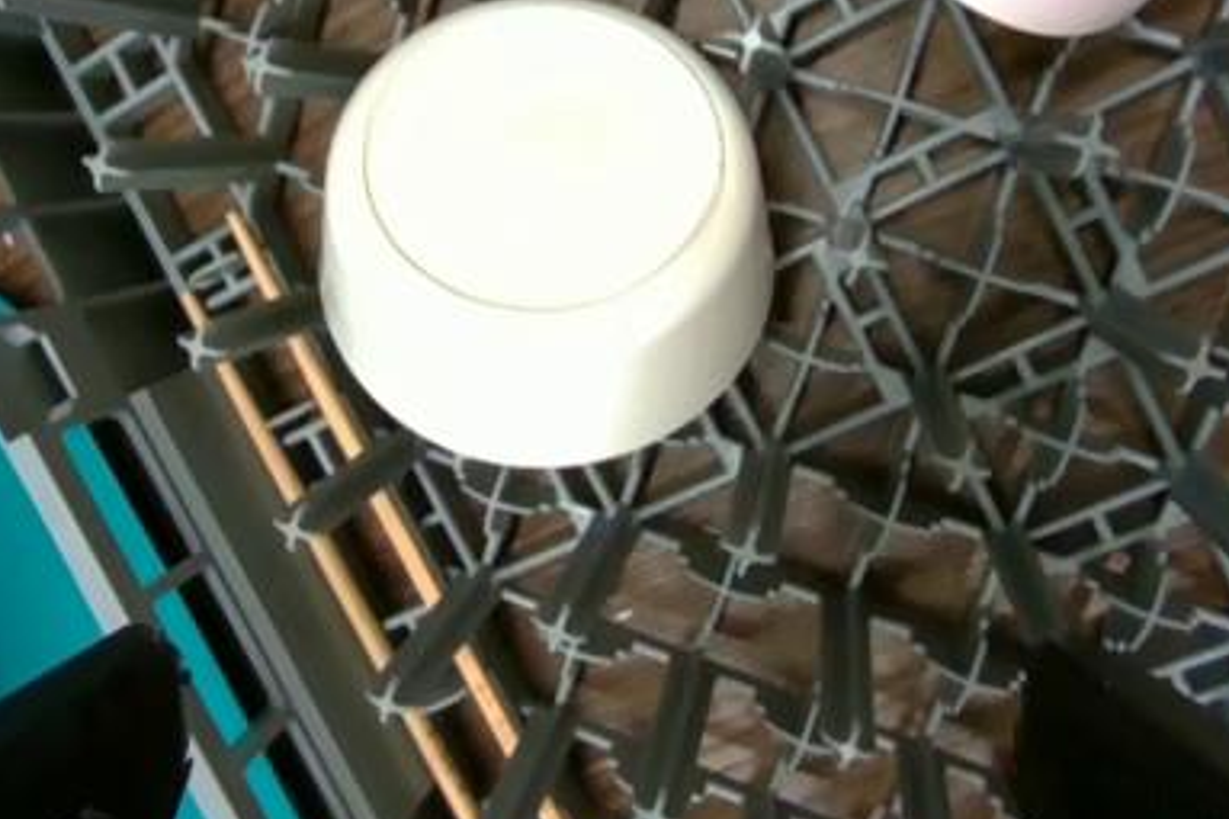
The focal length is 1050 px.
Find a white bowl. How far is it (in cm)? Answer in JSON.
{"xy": [547, 232], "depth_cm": 22.5}
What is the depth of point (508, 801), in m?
0.296
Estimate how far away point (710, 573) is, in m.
0.321
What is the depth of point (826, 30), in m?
0.296
